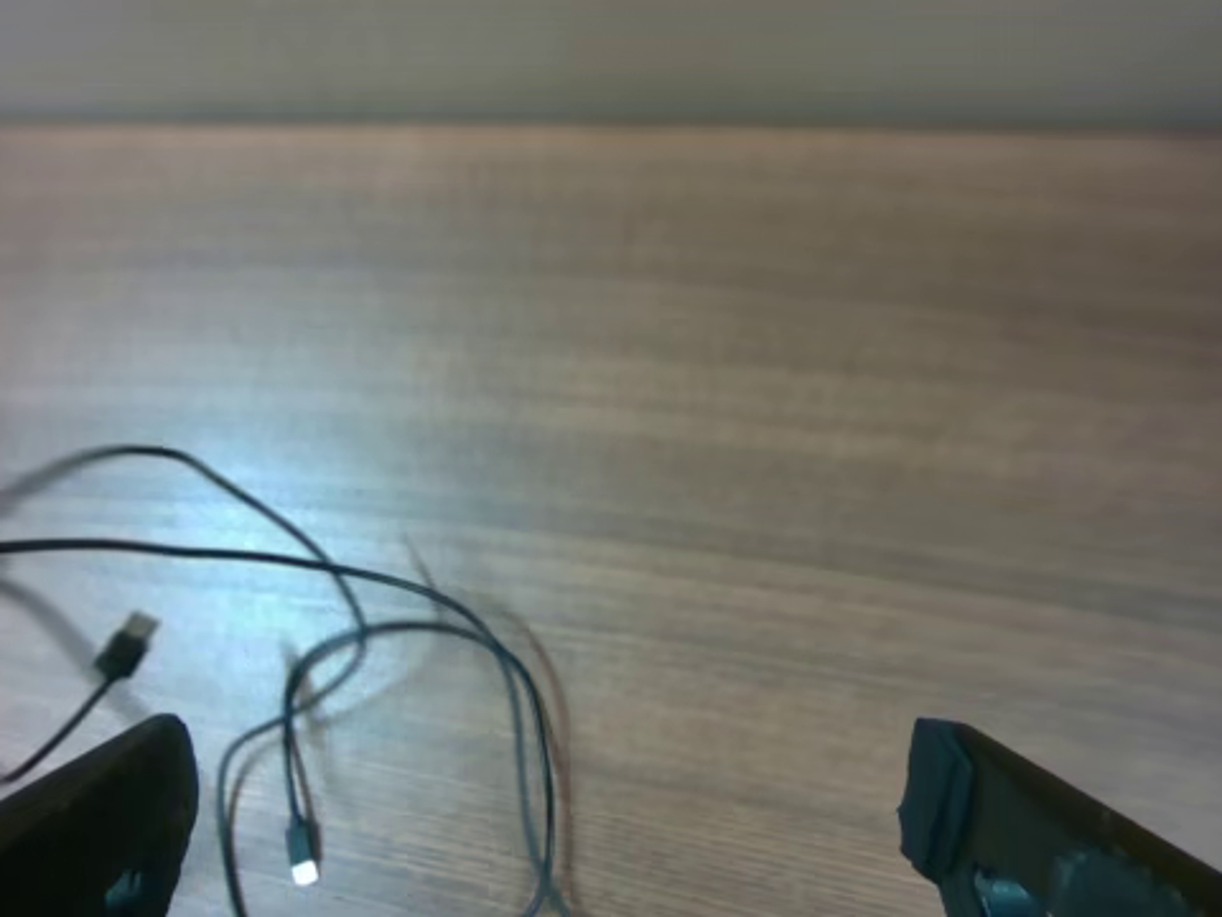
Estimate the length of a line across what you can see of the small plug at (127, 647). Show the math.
Physical size ~ 3.6 cm
Opposite edges: (105, 678), (150, 616)
Size in the image = sqrt((150 - 105)**2 + (678 - 616)**2) = 77 px
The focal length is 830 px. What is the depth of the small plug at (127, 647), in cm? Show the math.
Depth = focal length * physical size / size in the image = 830 * 3.6 / 77 = 38.8 cm
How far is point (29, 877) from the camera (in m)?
0.066
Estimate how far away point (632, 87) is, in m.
0.438
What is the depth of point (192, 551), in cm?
41.6
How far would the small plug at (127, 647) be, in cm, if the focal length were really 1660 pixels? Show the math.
Depth = focal length * physical size / size in the image = 1660 * 3.6 / 77 = 77.6 cm
